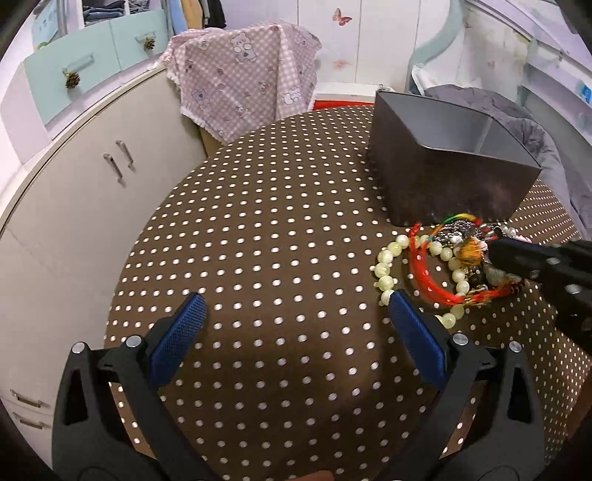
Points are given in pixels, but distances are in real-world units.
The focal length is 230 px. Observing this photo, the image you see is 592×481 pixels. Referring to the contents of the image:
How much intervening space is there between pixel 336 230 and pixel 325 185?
0.153 feet

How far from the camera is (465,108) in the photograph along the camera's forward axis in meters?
0.159

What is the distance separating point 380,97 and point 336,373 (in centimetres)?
19.1

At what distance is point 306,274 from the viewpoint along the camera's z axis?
0.137 meters

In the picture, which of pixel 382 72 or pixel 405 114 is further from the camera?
pixel 382 72

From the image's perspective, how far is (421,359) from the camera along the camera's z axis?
70 mm

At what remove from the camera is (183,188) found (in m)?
0.192

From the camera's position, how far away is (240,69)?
2.315 feet

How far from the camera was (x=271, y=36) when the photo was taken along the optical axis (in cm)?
60.2

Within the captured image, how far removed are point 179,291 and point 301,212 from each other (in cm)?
10.2

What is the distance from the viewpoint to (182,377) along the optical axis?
9.6 cm

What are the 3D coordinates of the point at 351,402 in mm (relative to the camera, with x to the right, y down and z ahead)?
(27, 87, 89)

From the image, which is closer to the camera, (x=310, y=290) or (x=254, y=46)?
(x=310, y=290)

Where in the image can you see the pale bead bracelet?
[388,259]

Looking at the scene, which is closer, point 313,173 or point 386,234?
point 386,234

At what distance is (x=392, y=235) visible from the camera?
0.497ft

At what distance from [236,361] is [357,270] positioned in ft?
0.291

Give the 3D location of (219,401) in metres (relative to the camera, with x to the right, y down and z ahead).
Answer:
(-0.040, 0.090, 0.089)
